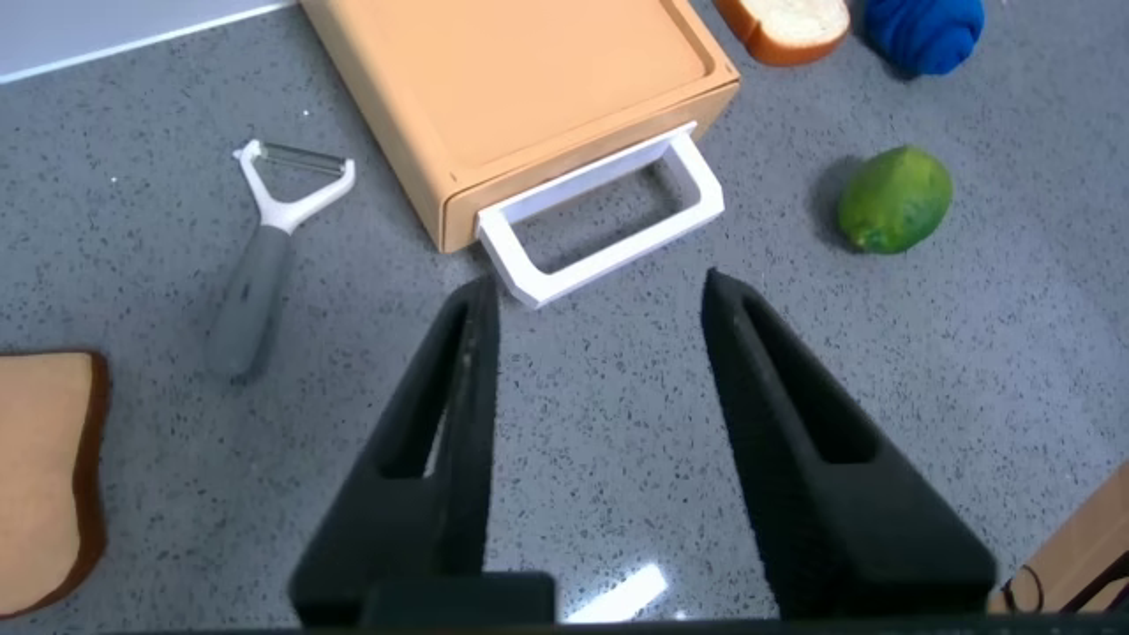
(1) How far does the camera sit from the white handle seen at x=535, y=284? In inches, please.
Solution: 12.0 in
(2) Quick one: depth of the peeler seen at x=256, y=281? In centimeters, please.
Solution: 30.0 cm
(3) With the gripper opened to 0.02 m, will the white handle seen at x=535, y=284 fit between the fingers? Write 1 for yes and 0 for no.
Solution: 0
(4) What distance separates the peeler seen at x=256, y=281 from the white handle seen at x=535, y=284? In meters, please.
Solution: 0.148 m
